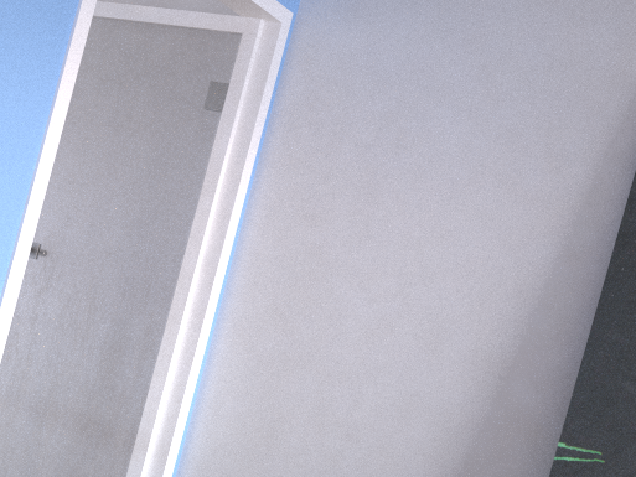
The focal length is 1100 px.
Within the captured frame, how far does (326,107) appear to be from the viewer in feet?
12.5

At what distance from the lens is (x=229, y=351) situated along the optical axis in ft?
12.5

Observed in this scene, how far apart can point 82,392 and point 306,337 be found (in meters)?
0.87

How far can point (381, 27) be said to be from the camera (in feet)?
12.4

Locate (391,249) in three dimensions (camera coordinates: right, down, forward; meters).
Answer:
(0.23, 0.04, 3.60)

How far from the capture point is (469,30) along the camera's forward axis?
3.62 meters

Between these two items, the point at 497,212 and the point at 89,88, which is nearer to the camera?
the point at 497,212

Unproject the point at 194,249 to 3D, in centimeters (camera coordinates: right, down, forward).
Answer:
(-43, 4, 380)

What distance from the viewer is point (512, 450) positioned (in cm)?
329

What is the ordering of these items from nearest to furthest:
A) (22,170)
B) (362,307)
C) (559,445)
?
(22,170)
(559,445)
(362,307)

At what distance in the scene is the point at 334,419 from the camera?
3.57 metres

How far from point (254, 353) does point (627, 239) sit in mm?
1284

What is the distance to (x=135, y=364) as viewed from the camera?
382 centimetres

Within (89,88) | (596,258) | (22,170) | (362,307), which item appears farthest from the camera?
(89,88)

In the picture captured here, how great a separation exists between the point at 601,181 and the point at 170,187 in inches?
57.9

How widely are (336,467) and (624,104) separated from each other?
1.42 metres

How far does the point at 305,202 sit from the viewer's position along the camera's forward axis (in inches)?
149

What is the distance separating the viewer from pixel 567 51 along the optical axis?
11.3ft

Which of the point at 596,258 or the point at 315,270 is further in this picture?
the point at 315,270

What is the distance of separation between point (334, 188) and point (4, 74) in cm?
131

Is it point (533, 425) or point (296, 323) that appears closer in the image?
point (533, 425)

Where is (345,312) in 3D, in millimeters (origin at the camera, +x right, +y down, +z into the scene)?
(88, 245, 3626)

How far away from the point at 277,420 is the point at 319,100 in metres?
1.11
